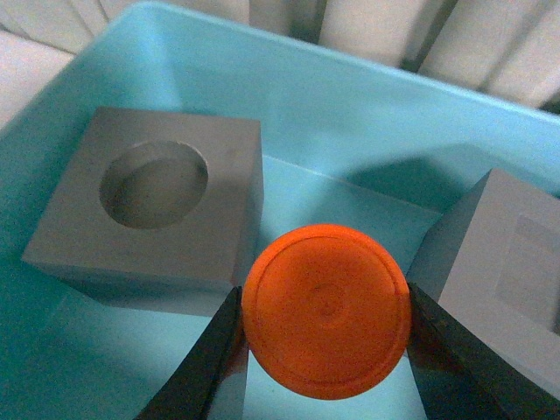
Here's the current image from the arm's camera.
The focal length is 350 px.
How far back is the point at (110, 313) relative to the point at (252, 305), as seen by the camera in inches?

5.0

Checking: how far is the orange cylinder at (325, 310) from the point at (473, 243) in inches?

4.1

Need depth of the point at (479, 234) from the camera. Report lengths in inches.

6.4

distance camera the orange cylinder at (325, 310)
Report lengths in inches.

3.6

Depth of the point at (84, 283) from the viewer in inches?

6.7

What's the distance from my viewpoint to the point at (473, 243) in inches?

6.3

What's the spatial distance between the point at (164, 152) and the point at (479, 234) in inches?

6.4

